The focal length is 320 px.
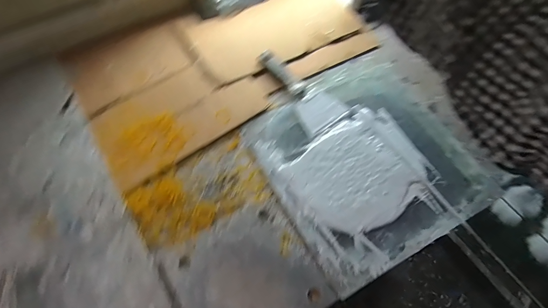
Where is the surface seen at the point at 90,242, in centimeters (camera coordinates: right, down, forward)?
(-27.9, 13.4, 48.6)

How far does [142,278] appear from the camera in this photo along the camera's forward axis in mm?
464

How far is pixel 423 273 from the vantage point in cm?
114.7

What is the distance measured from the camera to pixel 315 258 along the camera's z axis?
0.495 metres

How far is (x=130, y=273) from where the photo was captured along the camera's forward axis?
467 millimetres

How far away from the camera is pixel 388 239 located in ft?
1.670

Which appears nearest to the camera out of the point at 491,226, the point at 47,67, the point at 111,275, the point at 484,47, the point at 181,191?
the point at 484,47

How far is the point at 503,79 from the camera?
27.1cm

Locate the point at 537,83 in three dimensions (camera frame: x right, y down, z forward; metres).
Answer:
(0.203, -0.055, 0.246)

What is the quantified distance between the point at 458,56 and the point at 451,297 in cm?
110.3

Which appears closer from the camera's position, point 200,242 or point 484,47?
point 484,47

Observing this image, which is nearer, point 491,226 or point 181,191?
point 181,191

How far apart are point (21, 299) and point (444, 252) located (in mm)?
1199

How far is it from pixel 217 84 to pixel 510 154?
49.6 cm

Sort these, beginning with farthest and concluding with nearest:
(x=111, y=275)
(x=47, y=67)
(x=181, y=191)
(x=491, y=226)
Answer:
(x=491, y=226) > (x=47, y=67) > (x=181, y=191) > (x=111, y=275)

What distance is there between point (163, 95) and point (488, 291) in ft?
3.944

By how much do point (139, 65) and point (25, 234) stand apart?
36.2cm

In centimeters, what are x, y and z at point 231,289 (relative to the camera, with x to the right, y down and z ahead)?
(-6.2, 19.9, 46.8)

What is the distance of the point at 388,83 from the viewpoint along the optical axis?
2.141 feet

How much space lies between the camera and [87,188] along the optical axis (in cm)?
52.7

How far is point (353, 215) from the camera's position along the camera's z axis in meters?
0.522

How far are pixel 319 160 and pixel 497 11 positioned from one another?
1.141 ft

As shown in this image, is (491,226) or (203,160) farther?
(491,226)
